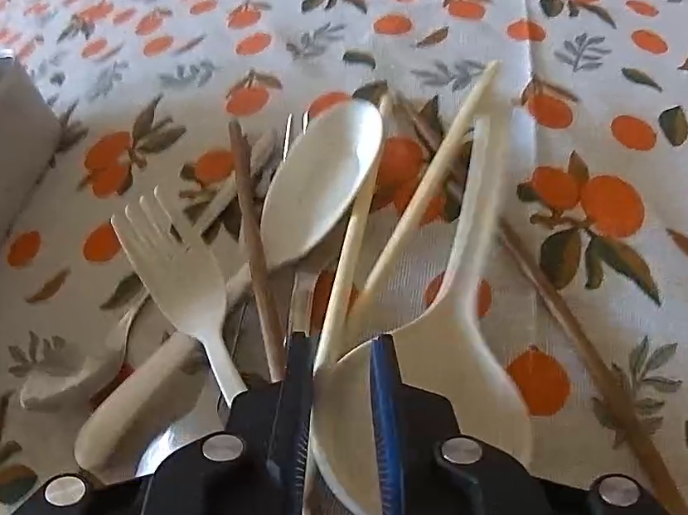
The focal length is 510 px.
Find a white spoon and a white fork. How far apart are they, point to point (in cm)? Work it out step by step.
White spoon: at (443, 353), depth ≈ 13.5 cm
White fork: at (180, 274), depth ≈ 17.2 cm
Offset in the image plane ≈ 8.6 cm
Depth offset = 17.2 - 13.5 = 3.7 cm
Total distance = √(offset in the image plane² + depth offset²) = √(8.6² + 3.7²) = 9.4 cm
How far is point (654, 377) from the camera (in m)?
0.128
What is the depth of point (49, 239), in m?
0.203
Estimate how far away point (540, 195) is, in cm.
17.4
